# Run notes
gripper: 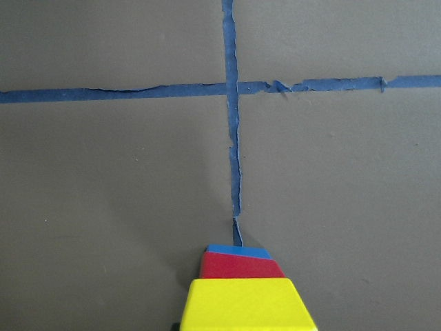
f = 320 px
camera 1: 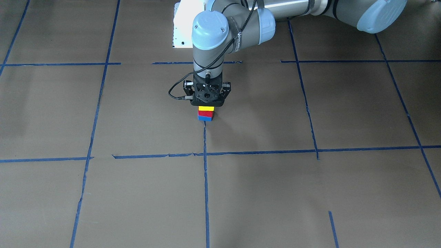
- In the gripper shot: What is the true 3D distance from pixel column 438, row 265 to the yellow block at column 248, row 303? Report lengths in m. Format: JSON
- {"result_m": 0.219}
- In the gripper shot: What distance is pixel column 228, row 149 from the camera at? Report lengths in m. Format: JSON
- {"result_m": 0.266}
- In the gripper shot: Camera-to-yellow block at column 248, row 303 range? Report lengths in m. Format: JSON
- {"result_m": 0.148}
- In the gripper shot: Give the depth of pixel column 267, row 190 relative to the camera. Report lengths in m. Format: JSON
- {"result_m": 0.269}
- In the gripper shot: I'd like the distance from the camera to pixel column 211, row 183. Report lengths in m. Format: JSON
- {"result_m": 0.266}
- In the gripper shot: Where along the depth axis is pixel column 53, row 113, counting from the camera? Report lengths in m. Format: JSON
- {"result_m": 0.259}
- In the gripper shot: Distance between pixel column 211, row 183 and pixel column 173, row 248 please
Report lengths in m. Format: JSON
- {"result_m": 0.063}
